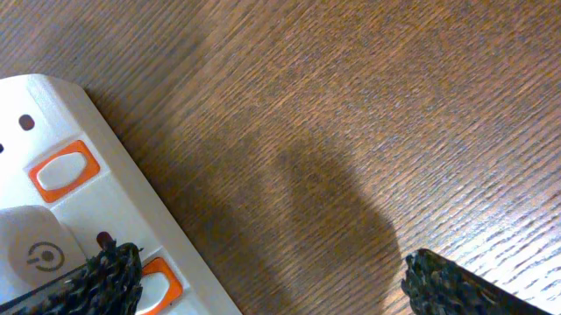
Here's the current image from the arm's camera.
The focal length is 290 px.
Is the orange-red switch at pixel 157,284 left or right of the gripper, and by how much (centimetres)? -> 4.1 centimetres to the left.
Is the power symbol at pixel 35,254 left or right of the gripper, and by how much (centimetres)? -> 6.9 centimetres to the left.
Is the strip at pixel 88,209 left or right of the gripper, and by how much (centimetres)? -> 6.8 centimetres to the left.
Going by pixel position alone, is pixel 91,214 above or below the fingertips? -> Above.
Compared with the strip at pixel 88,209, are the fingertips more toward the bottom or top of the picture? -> Bottom.
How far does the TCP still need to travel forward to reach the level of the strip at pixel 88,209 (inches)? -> 0.4 inches.
